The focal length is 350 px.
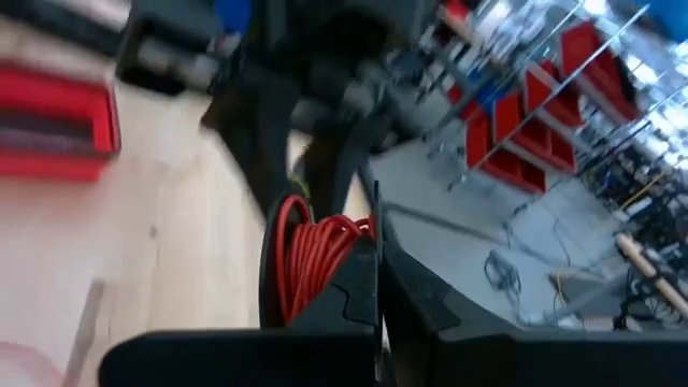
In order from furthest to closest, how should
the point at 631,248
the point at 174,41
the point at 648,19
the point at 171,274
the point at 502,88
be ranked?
1. the point at 502,88
2. the point at 648,19
3. the point at 631,248
4. the point at 171,274
5. the point at 174,41

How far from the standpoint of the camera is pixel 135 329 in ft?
0.894

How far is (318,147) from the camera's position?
21.5cm

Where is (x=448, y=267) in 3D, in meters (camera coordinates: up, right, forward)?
(-0.442, 0.635, 2.146)

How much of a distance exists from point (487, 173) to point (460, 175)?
0.229m

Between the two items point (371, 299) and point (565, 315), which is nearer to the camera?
point (371, 299)

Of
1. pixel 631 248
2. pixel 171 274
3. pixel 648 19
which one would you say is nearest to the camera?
pixel 171 274

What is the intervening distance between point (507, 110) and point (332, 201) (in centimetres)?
308.1

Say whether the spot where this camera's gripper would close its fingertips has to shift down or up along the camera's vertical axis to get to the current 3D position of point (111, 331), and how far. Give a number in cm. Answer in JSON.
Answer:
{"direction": "down", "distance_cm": 8.5}

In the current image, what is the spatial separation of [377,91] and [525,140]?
3014 millimetres

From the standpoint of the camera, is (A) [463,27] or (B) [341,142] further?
(A) [463,27]

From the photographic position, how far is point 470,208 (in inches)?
118.12

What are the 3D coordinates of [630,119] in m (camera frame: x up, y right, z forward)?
(0.632, 2.380, 2.886)

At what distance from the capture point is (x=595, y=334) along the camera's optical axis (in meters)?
0.037

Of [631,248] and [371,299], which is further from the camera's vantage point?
[631,248]

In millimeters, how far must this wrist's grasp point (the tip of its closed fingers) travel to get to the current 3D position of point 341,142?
104

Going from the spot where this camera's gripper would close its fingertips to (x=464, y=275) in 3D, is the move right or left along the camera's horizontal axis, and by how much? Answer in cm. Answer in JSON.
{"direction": "right", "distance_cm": 73.8}

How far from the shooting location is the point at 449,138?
3.401 m

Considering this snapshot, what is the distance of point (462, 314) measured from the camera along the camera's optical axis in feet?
0.206

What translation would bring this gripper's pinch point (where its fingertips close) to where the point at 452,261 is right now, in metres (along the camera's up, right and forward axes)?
(-0.402, 0.662, 2.096)

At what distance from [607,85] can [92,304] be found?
10.894ft

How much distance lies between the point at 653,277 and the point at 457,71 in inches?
92.56

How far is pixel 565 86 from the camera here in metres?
2.602

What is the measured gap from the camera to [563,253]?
3.610 metres

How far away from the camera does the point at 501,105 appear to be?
2.935m

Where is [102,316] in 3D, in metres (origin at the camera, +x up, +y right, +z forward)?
(-0.093, -0.187, 0.265)

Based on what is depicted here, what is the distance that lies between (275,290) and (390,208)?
7.027 ft
